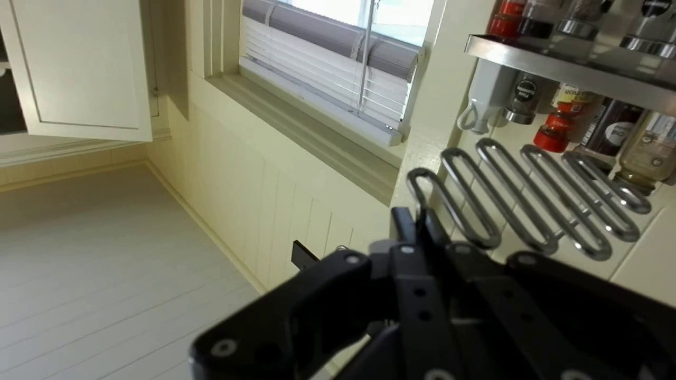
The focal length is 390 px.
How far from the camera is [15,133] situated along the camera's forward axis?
1.35 metres

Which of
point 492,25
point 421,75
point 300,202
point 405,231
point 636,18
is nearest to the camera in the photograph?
point 405,231

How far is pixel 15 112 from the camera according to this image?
137.9 centimetres

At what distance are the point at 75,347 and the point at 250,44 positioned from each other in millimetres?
1071

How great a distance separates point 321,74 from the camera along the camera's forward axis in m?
1.04

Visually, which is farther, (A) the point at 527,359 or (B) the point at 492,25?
(B) the point at 492,25

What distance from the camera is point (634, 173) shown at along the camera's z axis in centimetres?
46.7

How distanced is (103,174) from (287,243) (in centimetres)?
121.5

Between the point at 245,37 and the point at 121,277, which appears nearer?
the point at 245,37

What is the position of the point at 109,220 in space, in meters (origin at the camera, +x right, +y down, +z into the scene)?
(-0.977, 0.122, 1.631)

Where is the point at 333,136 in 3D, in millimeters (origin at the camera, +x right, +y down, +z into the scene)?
(-21, -154, 1081)

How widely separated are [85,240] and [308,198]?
1.02 metres

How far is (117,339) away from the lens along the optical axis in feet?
3.91

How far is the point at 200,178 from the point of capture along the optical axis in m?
1.61

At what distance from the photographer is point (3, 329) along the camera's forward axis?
117.0 centimetres

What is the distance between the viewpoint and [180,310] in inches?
51.63

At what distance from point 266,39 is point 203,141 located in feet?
1.71
